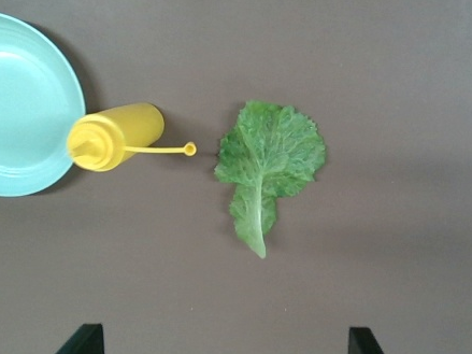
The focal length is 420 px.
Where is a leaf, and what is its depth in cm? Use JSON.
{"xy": [272, 153], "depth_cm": 46.5}
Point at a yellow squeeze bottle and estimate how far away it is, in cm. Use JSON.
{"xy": [105, 137], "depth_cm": 32.9}
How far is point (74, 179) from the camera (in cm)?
49.5
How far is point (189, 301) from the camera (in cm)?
53.6
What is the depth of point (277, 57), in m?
0.451
